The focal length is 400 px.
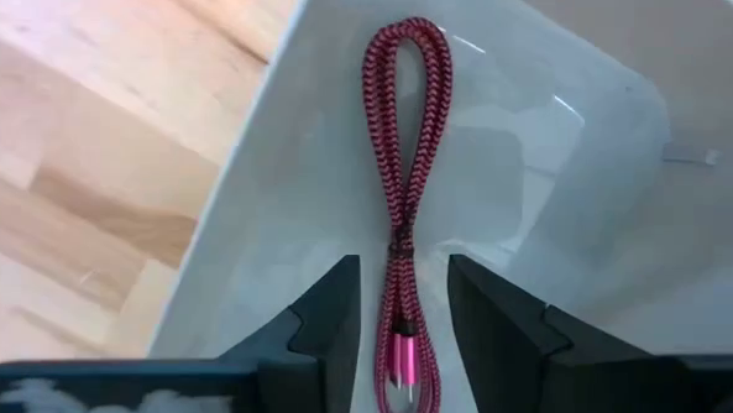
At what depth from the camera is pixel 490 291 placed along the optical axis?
0.265 feet

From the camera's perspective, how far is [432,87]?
0.433 feet

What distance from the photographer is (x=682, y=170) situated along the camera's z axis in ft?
0.486

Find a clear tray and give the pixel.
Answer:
[575,149]

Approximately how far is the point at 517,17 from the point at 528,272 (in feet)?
0.311

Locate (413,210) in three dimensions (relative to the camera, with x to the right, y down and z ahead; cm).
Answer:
(1.7, 0.2, 14.1)

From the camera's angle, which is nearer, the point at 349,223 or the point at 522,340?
the point at 522,340

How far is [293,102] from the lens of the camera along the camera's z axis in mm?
144

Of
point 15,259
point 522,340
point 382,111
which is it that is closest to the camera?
point 522,340

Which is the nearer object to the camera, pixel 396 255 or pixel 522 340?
pixel 522 340

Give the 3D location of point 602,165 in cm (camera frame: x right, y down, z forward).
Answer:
(8.9, -1.6, 14.8)

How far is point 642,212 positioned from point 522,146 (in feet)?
0.181

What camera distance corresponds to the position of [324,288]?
0.272ft

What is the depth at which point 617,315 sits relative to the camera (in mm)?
151

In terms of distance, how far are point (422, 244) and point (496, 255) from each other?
0.030 meters

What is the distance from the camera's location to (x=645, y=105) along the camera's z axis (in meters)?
0.144

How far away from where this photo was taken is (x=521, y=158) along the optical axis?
14.8cm

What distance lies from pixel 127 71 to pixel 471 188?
0.129 m
